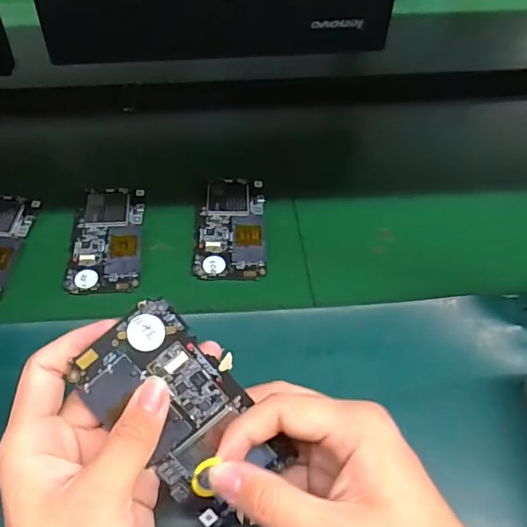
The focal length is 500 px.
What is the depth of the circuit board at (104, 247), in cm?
47.4
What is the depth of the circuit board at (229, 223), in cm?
48.1
